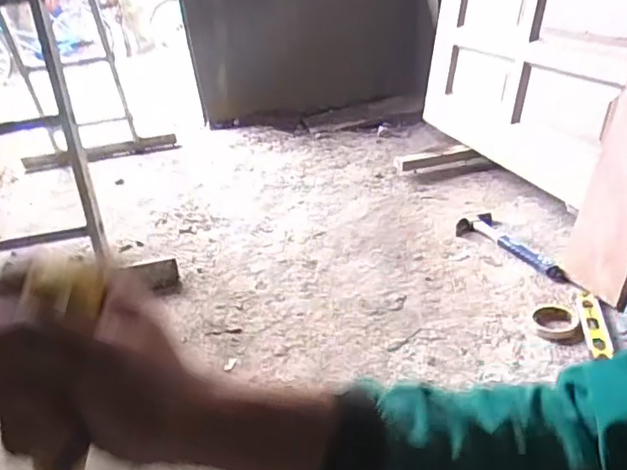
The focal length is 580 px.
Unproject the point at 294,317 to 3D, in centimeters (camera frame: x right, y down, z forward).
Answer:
(-4.0, 17.3, 121.3)

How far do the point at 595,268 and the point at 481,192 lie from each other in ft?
1.582

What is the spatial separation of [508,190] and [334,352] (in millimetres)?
769

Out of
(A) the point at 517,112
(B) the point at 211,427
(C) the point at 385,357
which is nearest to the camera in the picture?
(B) the point at 211,427

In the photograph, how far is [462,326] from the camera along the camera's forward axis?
113.3cm

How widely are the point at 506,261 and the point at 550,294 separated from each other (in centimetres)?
14.8

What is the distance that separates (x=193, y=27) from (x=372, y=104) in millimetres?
811

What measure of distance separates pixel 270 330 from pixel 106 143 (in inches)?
59.09

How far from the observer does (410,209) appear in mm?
1619

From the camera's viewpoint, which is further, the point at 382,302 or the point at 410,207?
the point at 410,207

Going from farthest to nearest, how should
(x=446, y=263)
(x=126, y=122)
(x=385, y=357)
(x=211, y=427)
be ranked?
(x=126, y=122)
(x=446, y=263)
(x=385, y=357)
(x=211, y=427)

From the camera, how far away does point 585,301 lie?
111.9 centimetres

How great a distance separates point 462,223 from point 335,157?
28.83 inches

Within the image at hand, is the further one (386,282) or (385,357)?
(386,282)

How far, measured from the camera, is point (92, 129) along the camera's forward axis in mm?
2313

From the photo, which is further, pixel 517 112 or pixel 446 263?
pixel 517 112

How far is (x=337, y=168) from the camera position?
1.971 meters

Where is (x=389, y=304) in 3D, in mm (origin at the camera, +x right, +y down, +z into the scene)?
(162, 147, 1232)

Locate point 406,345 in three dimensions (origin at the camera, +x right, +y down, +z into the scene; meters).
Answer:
(0.176, 0.209, 1.099)

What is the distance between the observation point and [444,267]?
132.4cm

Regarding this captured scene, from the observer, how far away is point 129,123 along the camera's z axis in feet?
7.692

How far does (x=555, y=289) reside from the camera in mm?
1180

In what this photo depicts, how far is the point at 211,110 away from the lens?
2.841 meters
